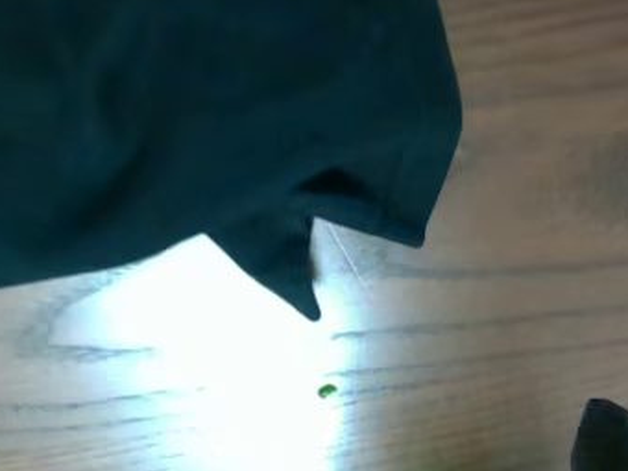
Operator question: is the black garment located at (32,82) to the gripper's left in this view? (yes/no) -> yes
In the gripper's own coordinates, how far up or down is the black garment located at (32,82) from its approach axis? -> You'd move 3 centimeters up.
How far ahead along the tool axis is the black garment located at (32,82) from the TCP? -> Estimated 13 centimeters.
